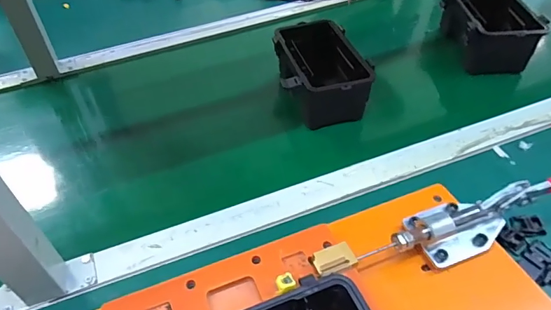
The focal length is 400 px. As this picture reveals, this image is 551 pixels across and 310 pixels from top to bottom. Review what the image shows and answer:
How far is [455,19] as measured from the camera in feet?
2.388

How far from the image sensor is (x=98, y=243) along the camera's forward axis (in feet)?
1.691

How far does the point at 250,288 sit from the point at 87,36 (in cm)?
74.5

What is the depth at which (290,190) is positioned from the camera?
0.511 metres

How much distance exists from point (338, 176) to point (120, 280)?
0.960 ft

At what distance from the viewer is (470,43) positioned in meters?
0.666

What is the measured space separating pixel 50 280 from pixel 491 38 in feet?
2.221

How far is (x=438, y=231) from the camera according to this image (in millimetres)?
342

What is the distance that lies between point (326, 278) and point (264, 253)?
0.174ft

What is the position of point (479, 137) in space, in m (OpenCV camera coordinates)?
(0.276, -0.026, 0.583)

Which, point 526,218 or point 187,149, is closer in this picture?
point 526,218

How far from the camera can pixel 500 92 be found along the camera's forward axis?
72.7cm

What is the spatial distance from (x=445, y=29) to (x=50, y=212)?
2.400 feet

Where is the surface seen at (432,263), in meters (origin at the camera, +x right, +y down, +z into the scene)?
(0.128, 0.089, 0.354)

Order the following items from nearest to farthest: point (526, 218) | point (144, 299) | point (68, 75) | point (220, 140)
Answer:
point (144, 299) < point (526, 218) < point (220, 140) < point (68, 75)

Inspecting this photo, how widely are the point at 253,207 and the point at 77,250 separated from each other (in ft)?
0.775

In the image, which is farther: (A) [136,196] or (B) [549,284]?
(A) [136,196]

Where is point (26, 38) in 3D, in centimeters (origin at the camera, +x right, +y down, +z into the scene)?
(-43.1, -20.1, 63.6)

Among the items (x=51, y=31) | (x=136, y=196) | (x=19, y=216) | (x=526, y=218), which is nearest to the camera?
(x=19, y=216)

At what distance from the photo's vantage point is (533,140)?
0.574 m

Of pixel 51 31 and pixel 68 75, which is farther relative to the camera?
pixel 51 31

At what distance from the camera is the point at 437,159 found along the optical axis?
552 millimetres

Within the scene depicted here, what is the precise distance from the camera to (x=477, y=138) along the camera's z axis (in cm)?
58.2
